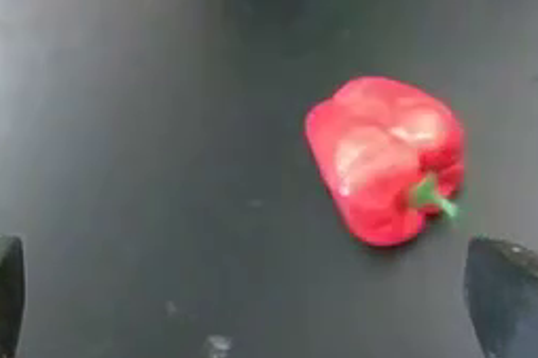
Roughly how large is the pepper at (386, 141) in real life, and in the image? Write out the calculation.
Actual size: about 7.6 cm
Endpoints: (355, 79), (425, 219)
Size in the image = sqrt((425 - 355)^2 + (219 - 79)^2) = 157 px
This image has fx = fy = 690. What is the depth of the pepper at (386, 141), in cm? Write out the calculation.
Distance from the camera = focal length * actual size / size in the image = 690 * 7.6 / 157 = 33.4 cm
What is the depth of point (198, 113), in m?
0.420
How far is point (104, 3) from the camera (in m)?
0.474
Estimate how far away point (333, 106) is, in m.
0.340
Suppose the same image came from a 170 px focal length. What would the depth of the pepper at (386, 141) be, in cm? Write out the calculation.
Distance from the camera = focal length * actual size / size in the image = 170 * 7.6 / 157 = 8.2 cm
